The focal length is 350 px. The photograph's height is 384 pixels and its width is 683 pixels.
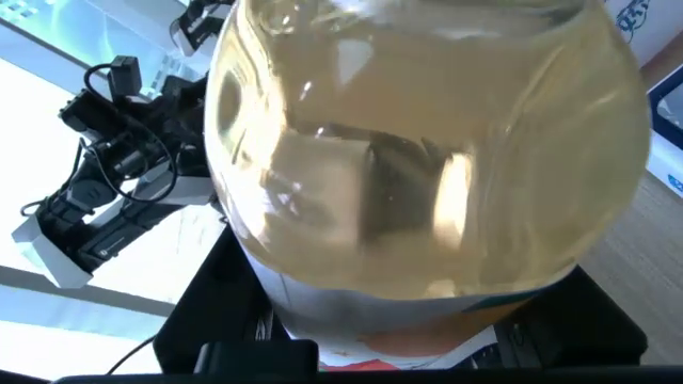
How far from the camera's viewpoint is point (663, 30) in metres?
0.341

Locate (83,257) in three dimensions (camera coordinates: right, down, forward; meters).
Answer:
(-0.409, 0.109, 0.550)

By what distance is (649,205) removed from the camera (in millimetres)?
310

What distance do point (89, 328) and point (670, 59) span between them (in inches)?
75.25

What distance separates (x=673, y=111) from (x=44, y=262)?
781 mm

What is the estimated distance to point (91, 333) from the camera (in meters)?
1.456

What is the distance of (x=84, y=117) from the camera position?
0.446m

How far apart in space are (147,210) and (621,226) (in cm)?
58.6

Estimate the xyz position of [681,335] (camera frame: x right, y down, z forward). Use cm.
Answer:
(25.8, 11.0, 26.1)

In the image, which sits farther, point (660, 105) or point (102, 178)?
point (102, 178)

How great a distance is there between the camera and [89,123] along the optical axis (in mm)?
450

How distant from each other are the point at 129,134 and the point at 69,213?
16.7 centimetres

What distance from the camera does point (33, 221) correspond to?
1.694 feet

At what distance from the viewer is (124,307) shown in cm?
153.9

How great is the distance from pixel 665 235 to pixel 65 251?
750 millimetres

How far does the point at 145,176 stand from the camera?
507 millimetres

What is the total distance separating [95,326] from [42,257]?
1.210m

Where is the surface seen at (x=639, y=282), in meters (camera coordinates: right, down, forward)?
(0.254, 0.079, 0.292)

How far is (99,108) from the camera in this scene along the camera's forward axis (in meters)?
0.449
